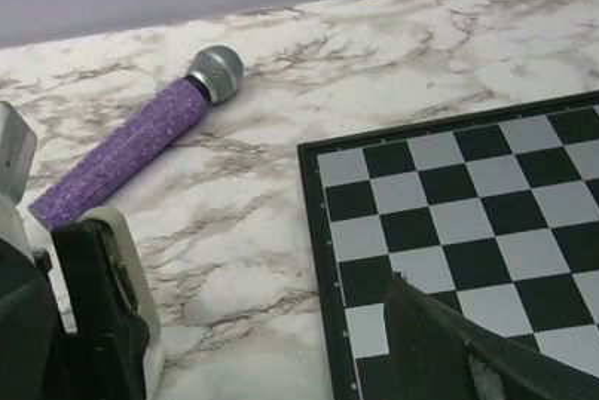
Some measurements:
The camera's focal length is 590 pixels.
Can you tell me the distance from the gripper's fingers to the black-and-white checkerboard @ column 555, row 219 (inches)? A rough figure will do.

13 inches

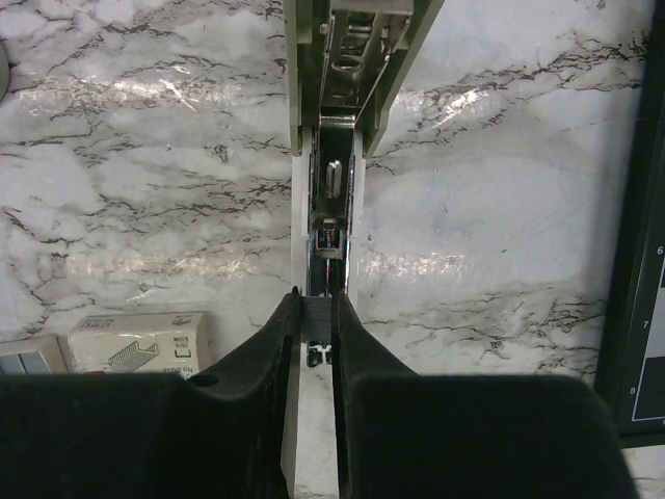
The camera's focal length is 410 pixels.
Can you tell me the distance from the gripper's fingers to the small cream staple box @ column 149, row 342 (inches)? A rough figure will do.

3 inches

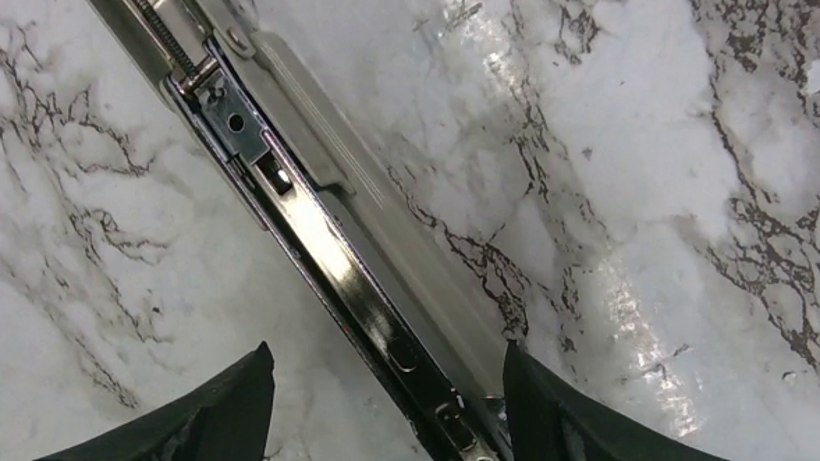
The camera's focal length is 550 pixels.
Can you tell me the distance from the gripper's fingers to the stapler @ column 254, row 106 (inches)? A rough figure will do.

3 inches

